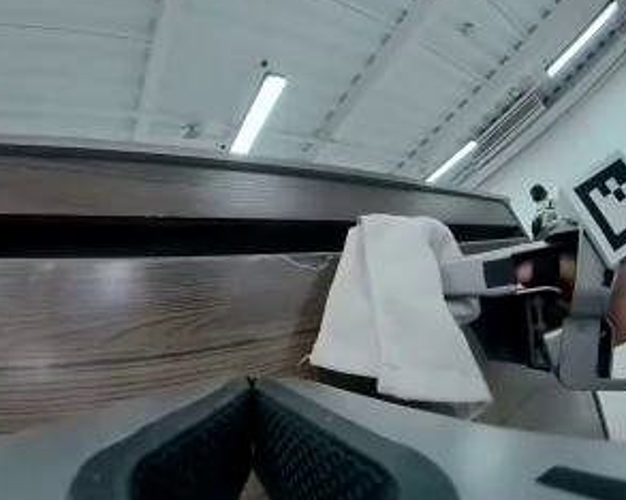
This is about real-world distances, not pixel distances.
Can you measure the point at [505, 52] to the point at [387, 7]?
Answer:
192cm
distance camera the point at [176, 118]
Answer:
270cm
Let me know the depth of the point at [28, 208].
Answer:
16cm
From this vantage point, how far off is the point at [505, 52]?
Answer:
331cm
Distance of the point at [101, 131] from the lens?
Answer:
245cm
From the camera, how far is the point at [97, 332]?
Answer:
15cm
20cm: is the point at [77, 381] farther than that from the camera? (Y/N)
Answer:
N
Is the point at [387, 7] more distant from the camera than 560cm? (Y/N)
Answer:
N
